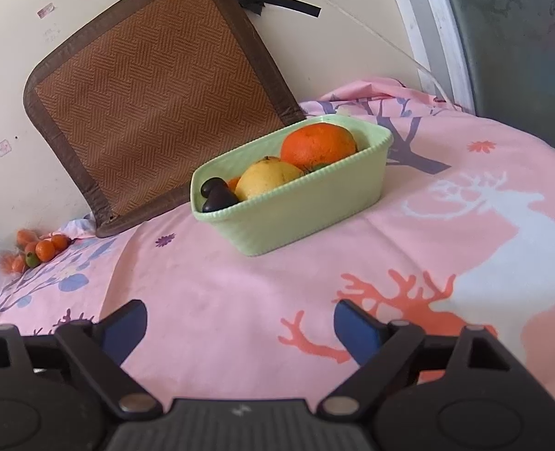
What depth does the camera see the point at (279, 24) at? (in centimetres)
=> Approximately 47.9 cm.
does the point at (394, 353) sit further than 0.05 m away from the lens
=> Yes.
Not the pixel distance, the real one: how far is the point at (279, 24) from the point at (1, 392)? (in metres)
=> Approximately 0.562 m.
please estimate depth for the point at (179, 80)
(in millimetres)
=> Approximately 473 mm.
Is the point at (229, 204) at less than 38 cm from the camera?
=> Yes.
